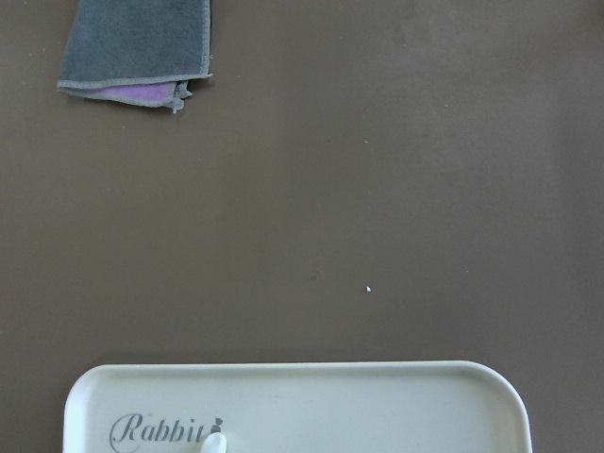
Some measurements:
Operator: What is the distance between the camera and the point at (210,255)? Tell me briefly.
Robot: It's roughly 322 mm from the lens.
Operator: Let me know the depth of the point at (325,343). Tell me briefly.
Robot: The depth is 292 mm.
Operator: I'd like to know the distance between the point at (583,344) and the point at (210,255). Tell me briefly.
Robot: The distance is about 248 mm.
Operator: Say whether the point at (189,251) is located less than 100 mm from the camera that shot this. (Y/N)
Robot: N.
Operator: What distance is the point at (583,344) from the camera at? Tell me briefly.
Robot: Looks like 258 mm.
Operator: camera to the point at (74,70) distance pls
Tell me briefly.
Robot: Estimated at 362 mm.
